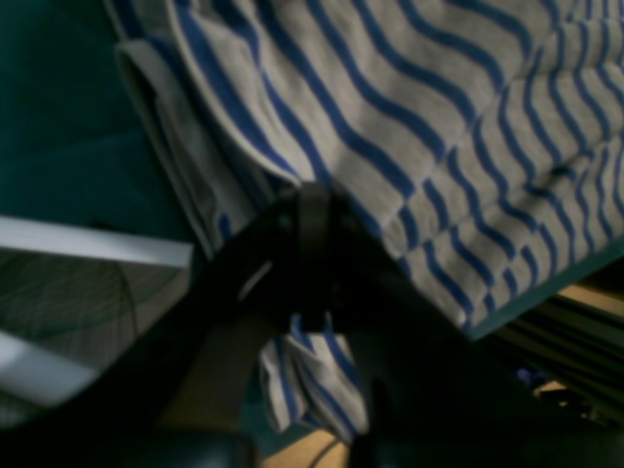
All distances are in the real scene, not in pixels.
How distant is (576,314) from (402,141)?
31.4 cm

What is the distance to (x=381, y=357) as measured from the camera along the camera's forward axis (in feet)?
0.257

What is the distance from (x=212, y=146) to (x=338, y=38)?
6.5cm

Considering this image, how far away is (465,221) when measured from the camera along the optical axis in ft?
0.616

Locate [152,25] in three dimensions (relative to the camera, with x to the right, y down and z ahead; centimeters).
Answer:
(-5.8, -7.6, 12.8)

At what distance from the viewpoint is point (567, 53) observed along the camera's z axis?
0.189 m

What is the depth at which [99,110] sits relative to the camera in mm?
129

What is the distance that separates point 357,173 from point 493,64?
8.1cm

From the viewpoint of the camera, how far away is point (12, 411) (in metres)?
0.139

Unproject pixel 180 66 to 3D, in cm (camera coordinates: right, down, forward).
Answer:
(-4.2, -5.4, 11.3)

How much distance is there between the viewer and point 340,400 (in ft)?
0.535

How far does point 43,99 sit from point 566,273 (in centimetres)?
31.0

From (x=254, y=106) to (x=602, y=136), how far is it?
0.644ft

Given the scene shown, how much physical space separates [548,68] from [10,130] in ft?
0.801

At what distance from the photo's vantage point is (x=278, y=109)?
0.423ft

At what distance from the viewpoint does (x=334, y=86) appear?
136 millimetres

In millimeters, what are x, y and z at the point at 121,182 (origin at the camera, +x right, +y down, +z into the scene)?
(-74, -20, 136)

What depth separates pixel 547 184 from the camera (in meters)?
0.193
